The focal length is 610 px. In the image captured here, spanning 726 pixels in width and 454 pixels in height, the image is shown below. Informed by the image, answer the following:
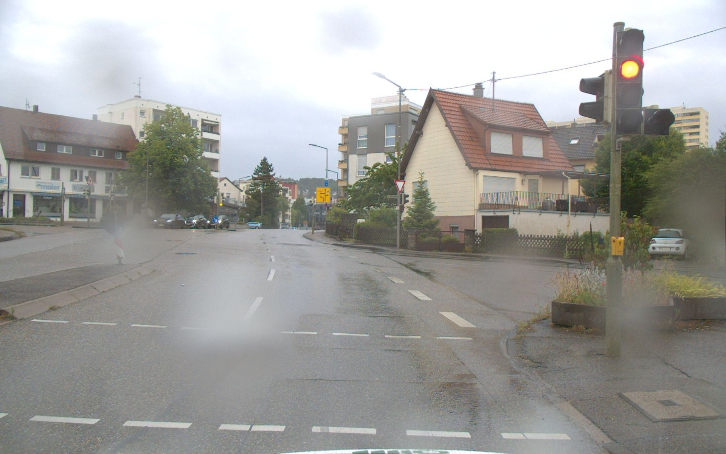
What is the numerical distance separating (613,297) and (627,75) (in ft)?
10.2

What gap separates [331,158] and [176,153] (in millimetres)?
21113

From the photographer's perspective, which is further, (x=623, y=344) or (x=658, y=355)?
(x=623, y=344)

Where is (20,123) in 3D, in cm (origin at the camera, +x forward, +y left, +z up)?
(7265, 4139, 1133)

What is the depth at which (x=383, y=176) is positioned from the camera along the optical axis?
142ft

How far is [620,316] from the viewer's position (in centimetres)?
672

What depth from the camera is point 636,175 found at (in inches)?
1584

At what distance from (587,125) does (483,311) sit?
2111 inches

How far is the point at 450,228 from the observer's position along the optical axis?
35908 millimetres

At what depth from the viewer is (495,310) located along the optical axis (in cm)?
1107

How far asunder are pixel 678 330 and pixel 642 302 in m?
0.53

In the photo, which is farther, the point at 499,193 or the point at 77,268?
the point at 499,193

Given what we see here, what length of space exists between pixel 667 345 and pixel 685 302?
6.33 feet

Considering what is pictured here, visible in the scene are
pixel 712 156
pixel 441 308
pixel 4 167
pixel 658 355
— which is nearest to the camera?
pixel 658 355

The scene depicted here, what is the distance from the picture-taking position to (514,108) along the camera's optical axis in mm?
39757

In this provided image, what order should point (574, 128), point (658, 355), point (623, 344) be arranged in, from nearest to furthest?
1. point (658, 355)
2. point (623, 344)
3. point (574, 128)

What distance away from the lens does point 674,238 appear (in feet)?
97.1

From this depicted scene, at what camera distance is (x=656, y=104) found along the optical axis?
6.50 meters

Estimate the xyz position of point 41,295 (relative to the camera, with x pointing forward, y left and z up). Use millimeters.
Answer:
(10022, 5382, -1123)

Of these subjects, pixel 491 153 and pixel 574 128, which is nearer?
pixel 491 153

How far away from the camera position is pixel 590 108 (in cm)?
690

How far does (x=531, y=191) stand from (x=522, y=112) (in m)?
6.45

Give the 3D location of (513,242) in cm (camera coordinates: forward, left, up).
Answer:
(3077, -729, -93)
